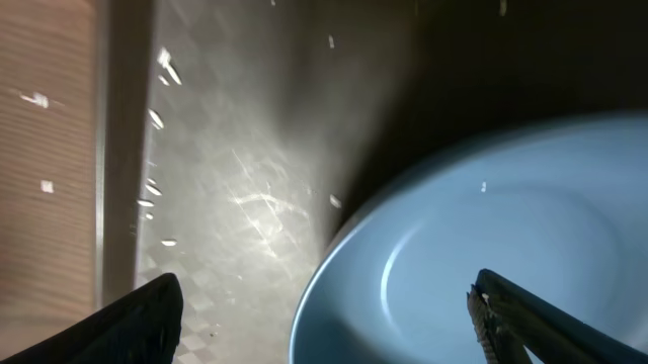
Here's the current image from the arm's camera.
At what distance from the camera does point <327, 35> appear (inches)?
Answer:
5.0 in
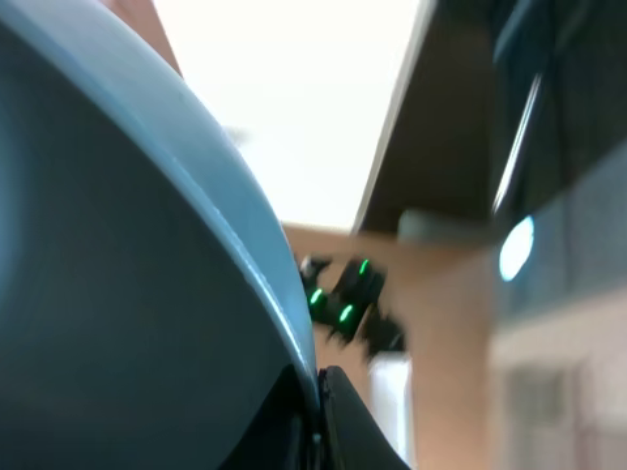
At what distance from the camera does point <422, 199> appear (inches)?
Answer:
111.6 in
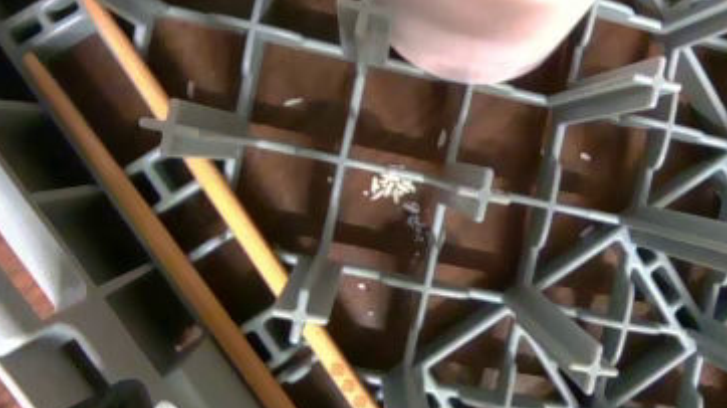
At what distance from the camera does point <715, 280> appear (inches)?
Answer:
9.3 in
